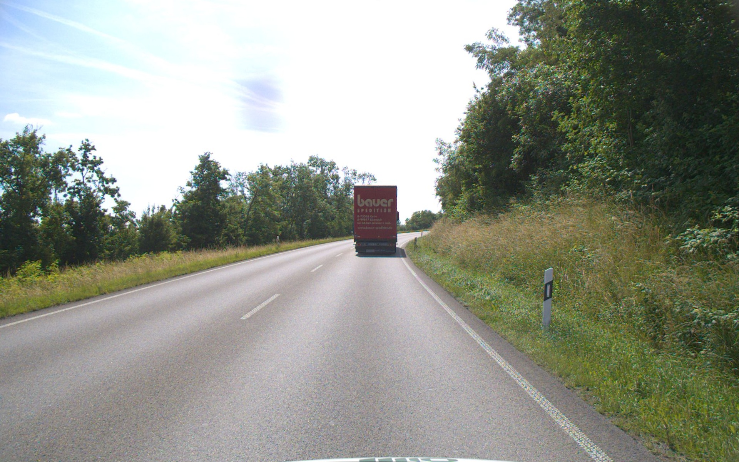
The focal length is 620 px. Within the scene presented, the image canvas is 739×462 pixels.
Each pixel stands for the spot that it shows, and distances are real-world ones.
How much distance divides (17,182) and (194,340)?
35.5 metres

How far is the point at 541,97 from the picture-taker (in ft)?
88.2

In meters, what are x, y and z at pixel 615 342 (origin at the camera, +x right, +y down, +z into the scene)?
(3.23, 1.49, 8.39)

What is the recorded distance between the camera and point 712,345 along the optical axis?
7164 mm

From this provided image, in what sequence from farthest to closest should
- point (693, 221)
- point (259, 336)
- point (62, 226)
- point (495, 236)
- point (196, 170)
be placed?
point (196, 170), point (62, 226), point (495, 236), point (693, 221), point (259, 336)

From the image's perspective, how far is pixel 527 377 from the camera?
6.55 m

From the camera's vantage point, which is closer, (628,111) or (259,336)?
(259,336)

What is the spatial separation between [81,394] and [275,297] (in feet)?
27.0

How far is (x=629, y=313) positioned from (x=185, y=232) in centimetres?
6585

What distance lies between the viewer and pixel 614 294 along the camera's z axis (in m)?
11.1

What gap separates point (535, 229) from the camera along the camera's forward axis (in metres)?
18.8

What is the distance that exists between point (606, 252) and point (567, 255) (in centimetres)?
182

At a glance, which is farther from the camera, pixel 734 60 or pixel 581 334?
pixel 734 60

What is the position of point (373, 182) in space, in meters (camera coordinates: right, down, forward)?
(-0.14, -2.45, 35.52)

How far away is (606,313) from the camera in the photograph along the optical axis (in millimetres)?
10722

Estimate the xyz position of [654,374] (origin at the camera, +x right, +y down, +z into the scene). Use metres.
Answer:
(2.80, 1.40, 6.22)

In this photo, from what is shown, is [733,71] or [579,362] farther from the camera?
[733,71]

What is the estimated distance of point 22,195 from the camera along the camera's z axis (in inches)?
1502

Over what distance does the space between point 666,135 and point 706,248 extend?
4.53 m

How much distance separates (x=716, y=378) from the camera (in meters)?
5.84

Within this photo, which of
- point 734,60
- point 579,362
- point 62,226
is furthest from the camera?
point 62,226

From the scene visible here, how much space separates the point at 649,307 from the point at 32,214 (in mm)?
38388

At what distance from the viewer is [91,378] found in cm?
660
